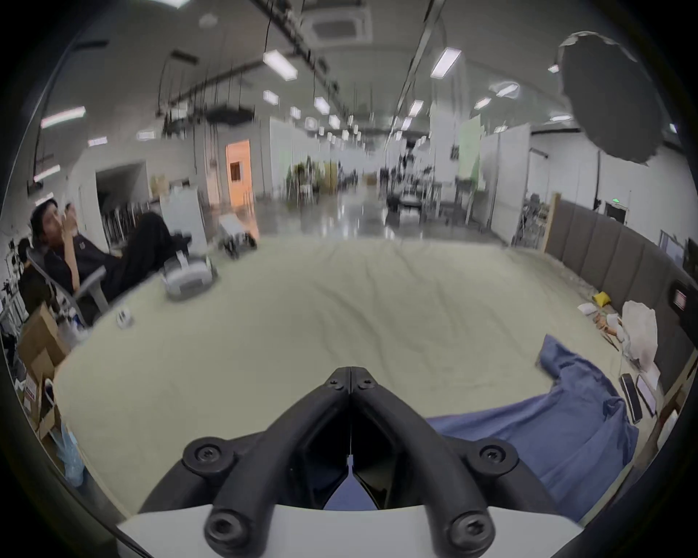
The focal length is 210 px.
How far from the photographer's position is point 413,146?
332.0 cm

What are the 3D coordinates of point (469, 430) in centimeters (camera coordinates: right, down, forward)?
(16.1, 20.5, 19.8)

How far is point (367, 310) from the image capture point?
473 millimetres

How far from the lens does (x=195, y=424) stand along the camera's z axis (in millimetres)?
204

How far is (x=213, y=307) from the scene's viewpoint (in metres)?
0.474

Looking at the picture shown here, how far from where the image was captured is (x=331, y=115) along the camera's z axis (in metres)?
5.415

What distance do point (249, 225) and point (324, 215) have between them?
4.881ft

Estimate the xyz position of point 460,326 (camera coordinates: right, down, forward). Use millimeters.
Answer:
(252, 106, 416)

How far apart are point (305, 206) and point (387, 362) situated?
5161 millimetres

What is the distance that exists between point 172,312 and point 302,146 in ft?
23.405

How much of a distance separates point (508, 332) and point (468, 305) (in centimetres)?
13.2

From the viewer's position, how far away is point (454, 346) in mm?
365

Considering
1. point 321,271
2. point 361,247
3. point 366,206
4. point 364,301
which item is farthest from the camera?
point 366,206

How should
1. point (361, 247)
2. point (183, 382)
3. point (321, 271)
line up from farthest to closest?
point (361, 247) → point (321, 271) → point (183, 382)

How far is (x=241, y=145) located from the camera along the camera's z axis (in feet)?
17.610

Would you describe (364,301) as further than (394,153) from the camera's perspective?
No

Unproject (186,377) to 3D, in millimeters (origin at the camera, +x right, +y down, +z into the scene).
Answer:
(-305, 183, 277)

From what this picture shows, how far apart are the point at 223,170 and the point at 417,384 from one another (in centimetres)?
806.9

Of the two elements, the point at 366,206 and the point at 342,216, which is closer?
the point at 342,216

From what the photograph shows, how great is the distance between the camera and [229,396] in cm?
26.3

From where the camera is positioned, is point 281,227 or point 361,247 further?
point 281,227

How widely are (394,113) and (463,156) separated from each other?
356.6 centimetres

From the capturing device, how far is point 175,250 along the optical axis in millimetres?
808
